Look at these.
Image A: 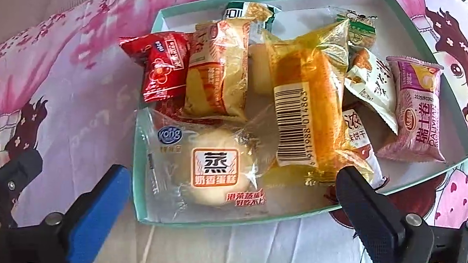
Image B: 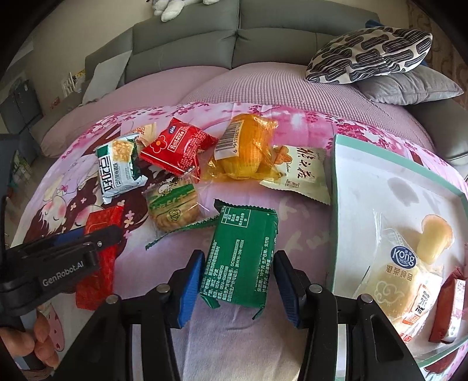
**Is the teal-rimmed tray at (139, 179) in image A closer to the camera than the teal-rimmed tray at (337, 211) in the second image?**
no

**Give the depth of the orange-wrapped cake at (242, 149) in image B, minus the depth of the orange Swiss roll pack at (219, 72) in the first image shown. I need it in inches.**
-1 inch

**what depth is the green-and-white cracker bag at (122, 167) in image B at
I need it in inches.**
7 inches

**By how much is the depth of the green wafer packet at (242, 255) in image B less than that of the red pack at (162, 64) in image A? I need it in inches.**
3 inches

